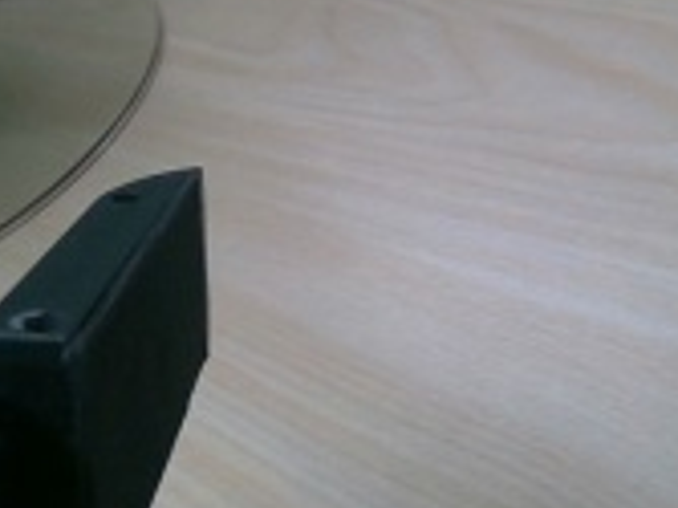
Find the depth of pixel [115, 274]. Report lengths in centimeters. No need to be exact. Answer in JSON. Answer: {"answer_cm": 8}
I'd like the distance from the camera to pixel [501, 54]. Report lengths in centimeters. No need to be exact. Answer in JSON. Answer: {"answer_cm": 21}
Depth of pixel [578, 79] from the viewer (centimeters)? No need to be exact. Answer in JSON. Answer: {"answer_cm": 19}
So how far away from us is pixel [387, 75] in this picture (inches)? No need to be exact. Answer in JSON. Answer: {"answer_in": 9}
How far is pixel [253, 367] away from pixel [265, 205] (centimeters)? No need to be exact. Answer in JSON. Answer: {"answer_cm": 4}
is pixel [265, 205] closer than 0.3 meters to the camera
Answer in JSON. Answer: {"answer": true}
